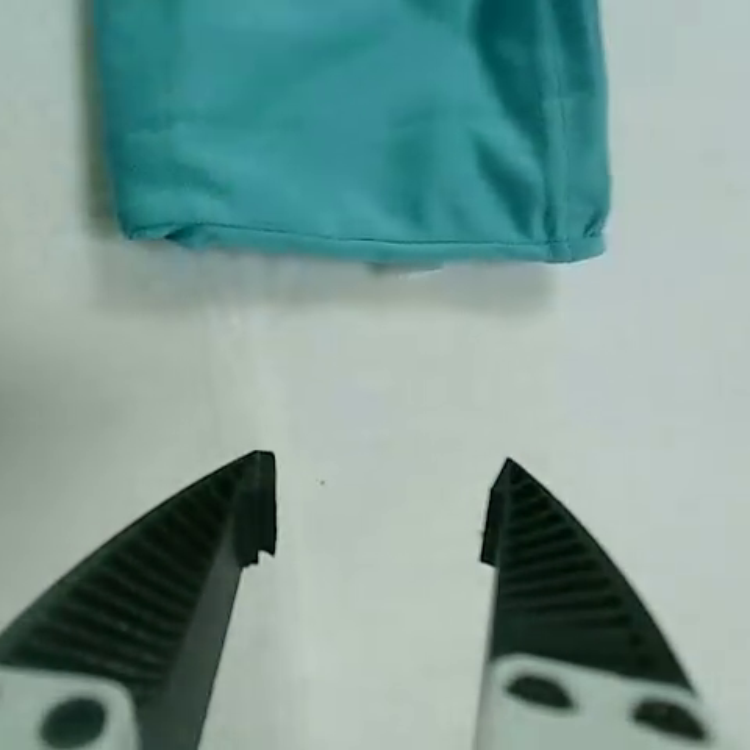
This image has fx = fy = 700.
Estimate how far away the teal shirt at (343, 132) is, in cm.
20.9
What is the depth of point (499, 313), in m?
0.241
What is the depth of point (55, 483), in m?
0.214
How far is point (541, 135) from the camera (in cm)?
21.5
